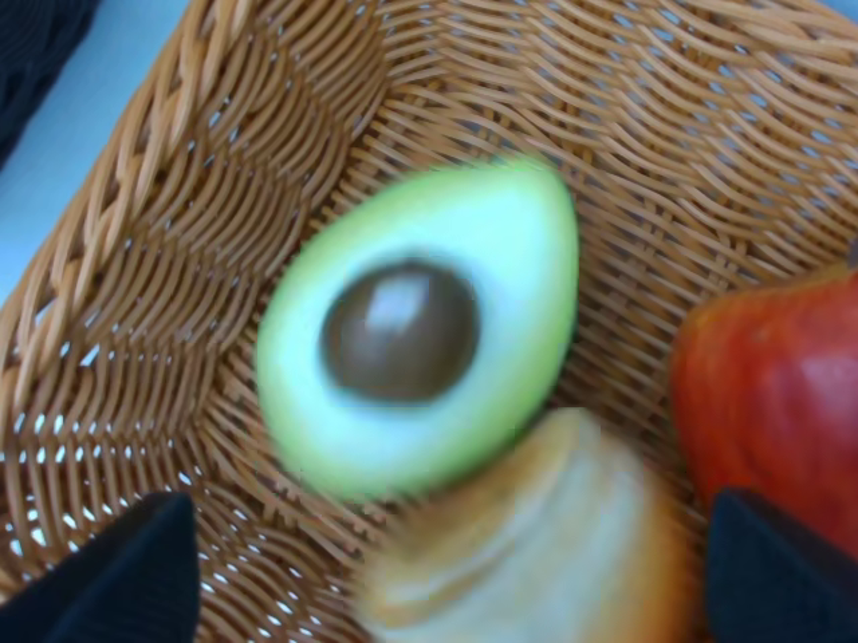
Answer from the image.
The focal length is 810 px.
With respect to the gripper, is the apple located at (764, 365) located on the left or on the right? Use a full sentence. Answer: In the photo, the apple located at (764, 365) is found to the right of the gripper.
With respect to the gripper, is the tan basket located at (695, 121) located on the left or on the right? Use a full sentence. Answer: In the photo, the tan basket located at (695, 121) is found to the right of the gripper.
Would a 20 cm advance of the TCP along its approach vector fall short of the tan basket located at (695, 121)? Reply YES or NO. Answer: NO
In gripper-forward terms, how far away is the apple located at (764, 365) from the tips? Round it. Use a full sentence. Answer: To be level with the apple located at (764, 365), the gripper must still advance 4 cm.
